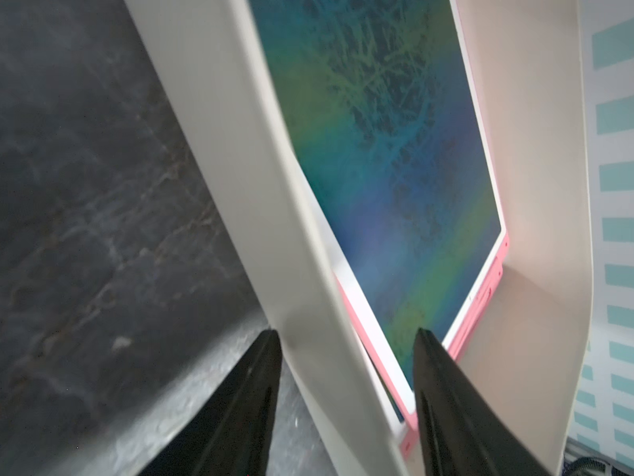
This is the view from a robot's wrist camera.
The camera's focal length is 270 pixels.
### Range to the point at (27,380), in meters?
About 0.078 meters.

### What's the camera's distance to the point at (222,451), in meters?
Roughly 0.060 meters.

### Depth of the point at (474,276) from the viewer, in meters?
Estimated at 0.210 meters.

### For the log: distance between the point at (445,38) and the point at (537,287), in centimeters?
The distance is about 23.6 centimeters.

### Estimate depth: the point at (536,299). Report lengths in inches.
Looks like 9.4 inches.

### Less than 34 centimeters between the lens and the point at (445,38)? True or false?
true

